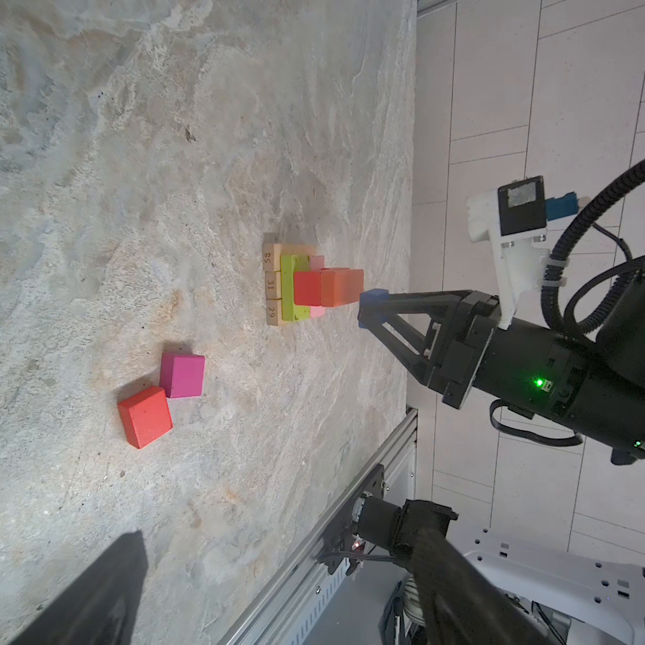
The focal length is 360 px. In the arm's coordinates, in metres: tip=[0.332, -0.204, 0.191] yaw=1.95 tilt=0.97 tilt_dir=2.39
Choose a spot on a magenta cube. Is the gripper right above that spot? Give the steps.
Magenta cube: pixel (181, 377)
Spot straight below the gripper: (15, 419)
Offset right in the image ≈ 0.100 m
Offset up in the image ≈ 0.008 m
Image right, in the arm's axes = (cos(yaw), sin(yaw)) = (cos(1.95), sin(1.95)) = (-0.370, 0.929)
Image up, in the arm's axes = (-sin(yaw), cos(yaw)) = (-0.929, -0.370)
Move = offset right * image right + offset up * image up = 0.100 * (-0.370, 0.929) + 0.008 * (-0.929, -0.370) = (-0.044, 0.090) m
New position = tip + move = (0.332, -0.204) + (-0.044, 0.090) = (0.288, -0.114) m
Distance to move = sqrt((-0.044)^2 + 0.090^2) = 0.100 m
Lined up (within 0.02 m)? 0.100 >= 0.02, so no
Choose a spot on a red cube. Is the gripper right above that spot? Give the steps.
Red cube: pixel (145, 417)
Spot straight below the gripper: (15, 419)
Offset right in the image ≈ 0.071 m
Offset up in the image ≈ -0.014 m
Image right, in the arm's axes = (cos(yaw), sin(yaw)) = (cos(1.95), sin(1.95)) = (-0.370, 0.929)
Image up, in the arm's axes = (-sin(yaw), cos(yaw)) = (-0.929, -0.370)
Move = offset right * image right + offset up * image up = 0.071 * (-0.370, 0.929) + (-0.014) * (-0.929, -0.370) = (-0.013, 0.071) m
New position = tip + move = (0.332, -0.204) + (-0.013, 0.071) = (0.319, -0.133) m
Distance to move = sqrt((-0.013)^2 + 0.071^2) = 0.072 m
Lined up (within 0.02 m)? 0.072 >= 0.02, so no
